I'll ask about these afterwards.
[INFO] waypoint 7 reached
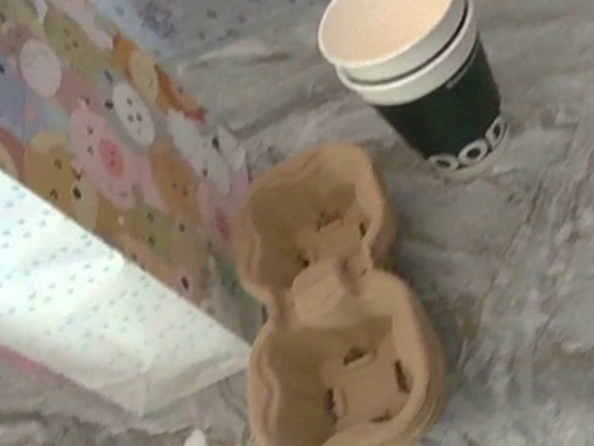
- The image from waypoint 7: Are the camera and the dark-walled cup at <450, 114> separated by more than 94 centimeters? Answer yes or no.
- no
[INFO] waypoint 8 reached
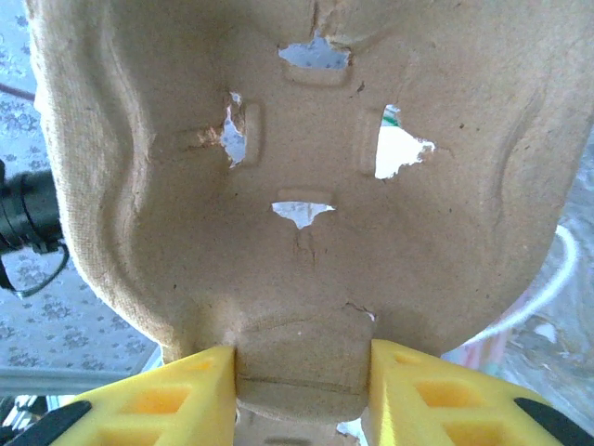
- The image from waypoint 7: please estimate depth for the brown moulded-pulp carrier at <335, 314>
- 40.3 centimeters
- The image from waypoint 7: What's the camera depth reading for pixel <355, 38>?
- 42.4 centimeters
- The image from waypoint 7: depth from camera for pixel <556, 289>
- 39.0 centimeters
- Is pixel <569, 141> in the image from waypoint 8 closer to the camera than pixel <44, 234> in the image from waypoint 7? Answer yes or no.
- yes
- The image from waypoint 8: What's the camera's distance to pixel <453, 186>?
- 8.5 centimeters
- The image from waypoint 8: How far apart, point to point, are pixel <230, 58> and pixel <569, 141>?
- 7.6 centimeters
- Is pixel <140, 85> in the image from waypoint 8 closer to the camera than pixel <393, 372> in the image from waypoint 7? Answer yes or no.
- yes
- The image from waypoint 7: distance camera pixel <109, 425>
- 52.8 centimeters
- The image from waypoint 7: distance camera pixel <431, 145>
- 44.0 centimeters
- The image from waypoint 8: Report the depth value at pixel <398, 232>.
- 10.0 centimeters
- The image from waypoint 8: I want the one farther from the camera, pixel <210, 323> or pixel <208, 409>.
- pixel <210, 323>
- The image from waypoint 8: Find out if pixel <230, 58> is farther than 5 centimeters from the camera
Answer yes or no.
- yes
